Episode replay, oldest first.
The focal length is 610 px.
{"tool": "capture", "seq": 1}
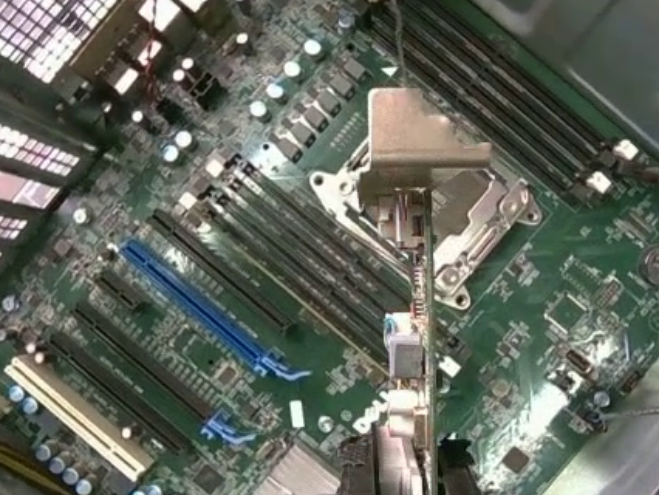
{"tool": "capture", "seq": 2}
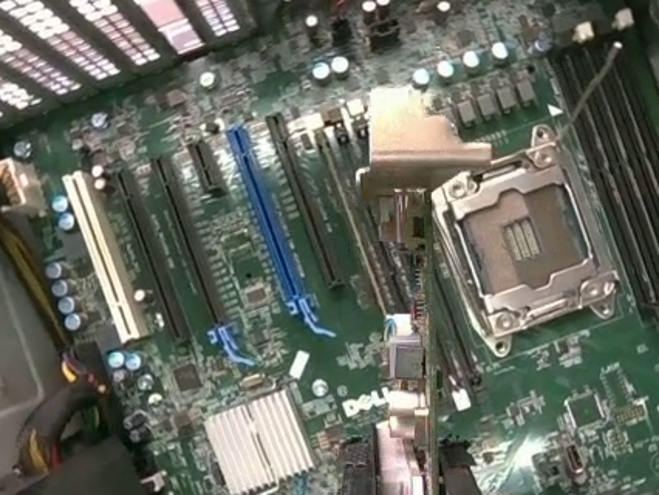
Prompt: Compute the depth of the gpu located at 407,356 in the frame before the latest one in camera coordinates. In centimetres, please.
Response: 14.7

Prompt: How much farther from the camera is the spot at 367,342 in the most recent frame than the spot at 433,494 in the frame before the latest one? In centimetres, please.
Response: 17.4

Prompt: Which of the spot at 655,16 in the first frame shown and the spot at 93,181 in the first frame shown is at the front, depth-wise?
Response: spot at 655,16 in the first frame shown

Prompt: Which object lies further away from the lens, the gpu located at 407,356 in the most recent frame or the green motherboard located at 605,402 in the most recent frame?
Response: green motherboard

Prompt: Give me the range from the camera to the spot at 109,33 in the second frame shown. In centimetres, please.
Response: 26.6

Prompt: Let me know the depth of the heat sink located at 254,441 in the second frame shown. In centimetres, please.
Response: 29.4

